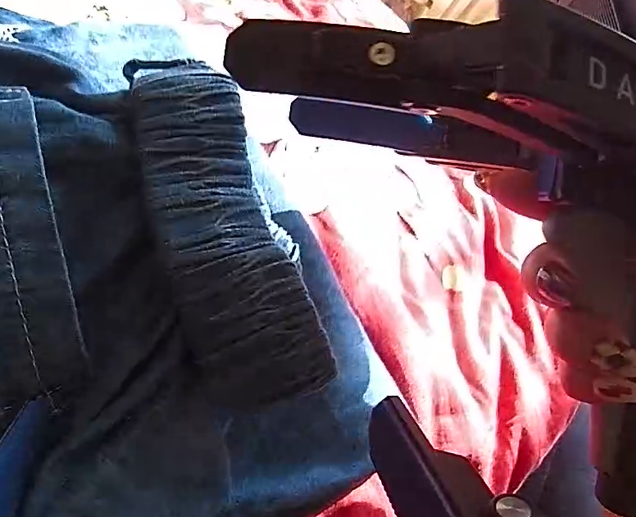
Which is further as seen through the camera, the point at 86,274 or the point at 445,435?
the point at 445,435

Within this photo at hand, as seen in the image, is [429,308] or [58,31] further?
[429,308]

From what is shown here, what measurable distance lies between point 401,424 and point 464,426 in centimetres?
13.3

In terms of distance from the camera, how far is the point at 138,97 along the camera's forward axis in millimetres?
144

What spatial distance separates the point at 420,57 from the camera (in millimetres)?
99

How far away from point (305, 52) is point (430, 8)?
5.865ft

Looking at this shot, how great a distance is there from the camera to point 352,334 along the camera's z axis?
18.9cm

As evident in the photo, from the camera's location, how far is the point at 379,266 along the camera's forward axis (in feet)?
0.817

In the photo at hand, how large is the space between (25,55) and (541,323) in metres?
0.298

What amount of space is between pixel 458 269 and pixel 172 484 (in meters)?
0.227

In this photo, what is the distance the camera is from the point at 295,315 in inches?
4.75

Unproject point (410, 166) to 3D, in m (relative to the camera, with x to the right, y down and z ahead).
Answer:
(0.063, -0.061, 0.333)

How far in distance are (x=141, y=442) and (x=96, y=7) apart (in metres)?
0.264

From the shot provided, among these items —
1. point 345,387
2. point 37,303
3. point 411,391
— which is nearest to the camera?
point 37,303

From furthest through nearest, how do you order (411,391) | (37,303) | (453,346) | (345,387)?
(453,346) > (411,391) > (345,387) > (37,303)

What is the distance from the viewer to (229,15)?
0.343 m

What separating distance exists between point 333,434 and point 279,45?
0.383ft

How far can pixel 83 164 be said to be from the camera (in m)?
0.127

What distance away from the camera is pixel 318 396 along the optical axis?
0.525ft

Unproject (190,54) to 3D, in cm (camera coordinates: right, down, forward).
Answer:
(-6.1, -10.4, 23.6)

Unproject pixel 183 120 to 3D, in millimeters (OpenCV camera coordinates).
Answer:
(-39, -42, 145)

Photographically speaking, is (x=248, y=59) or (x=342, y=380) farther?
(x=342, y=380)

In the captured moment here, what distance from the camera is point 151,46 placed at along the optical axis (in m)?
0.218
